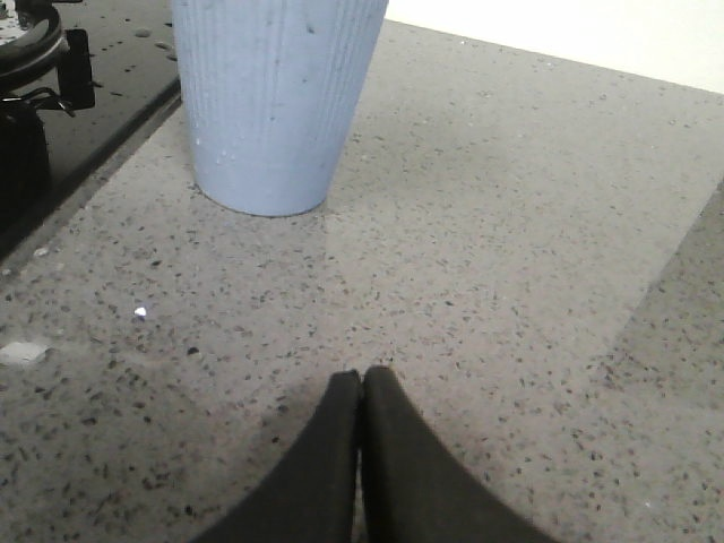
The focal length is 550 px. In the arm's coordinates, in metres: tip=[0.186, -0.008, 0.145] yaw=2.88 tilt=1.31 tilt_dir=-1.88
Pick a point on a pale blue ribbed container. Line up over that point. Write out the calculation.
Pale blue ribbed container: pixel (273, 102)
Where the gripper would land: (352, 488)
Error right in the image ≈ -0.034 m
Error up in the image ≈ 0.103 m
Image right, in the arm's axes = (cos(yaw), sin(yaw)) = (cos(2.88), sin(2.88)) = (-0.966, 0.259)
Image up, in the arm's axes = (-sin(yaw), cos(yaw)) = (-0.259, -0.966)
Move = error right · image right + error up · image up = -0.034 · (-0.966, 0.259) + 0.103 · (-0.259, -0.966) = (0.006, -0.108) m
New position = tip + move = (0.186, -0.008) + (0.006, -0.108) = (0.192, -0.116) m
Distance to move = √(0.006² + (-0.108)²) = 0.108 m
Already lined up (within 0.02 m)? 0.108 ≥ 0.02, so no
